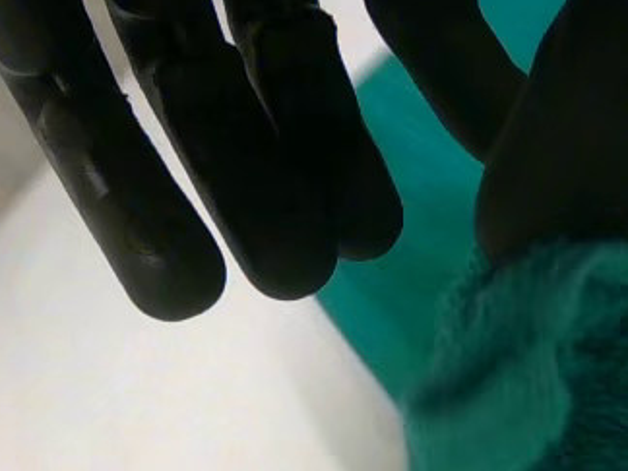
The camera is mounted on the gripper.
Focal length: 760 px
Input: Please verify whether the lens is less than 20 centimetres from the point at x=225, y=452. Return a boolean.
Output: false
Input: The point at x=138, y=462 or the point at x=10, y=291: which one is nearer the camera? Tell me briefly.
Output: The point at x=138, y=462, it seems.
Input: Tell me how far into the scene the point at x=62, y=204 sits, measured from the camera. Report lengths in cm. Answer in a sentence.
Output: It's about 61.6 centimetres away.
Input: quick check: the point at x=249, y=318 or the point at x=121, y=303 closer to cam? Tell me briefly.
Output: the point at x=249, y=318
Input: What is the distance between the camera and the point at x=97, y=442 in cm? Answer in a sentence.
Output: The depth is 36.3 centimetres.
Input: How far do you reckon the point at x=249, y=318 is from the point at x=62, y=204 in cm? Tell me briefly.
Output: 33.8 centimetres or so.
